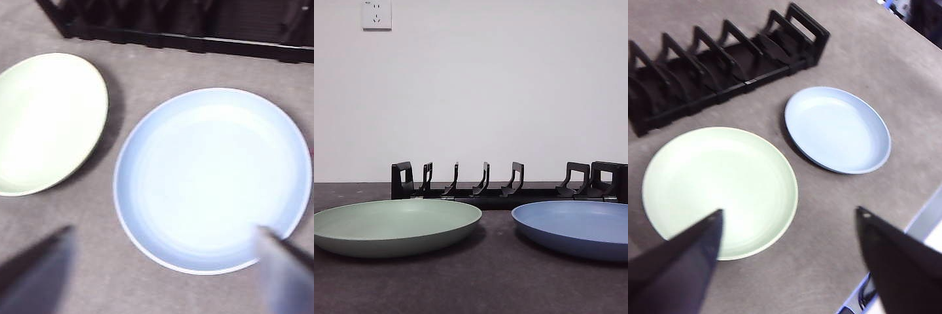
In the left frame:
Q: Current distance from fingertips to the green plate at (35,121)?
A: About 41.7 centimetres.
Q: Estimate the sideways and vertical offset of the plate rack at (216,5) from the gripper's line of sight.
A: 5.7 centimetres to the right / 7.9 centimetres up.
Q: how far is the plate rack at (216,5) in front of gripper along the direction its pointing
A: About 40.9 centimetres.
Q: am I lined up on the blue plate at (213,178) to within 4 centimetres
A: No.
Q: how far do I still have to push forward to be even with the blue plate at (213,178)
A: About 25.6 centimetres.
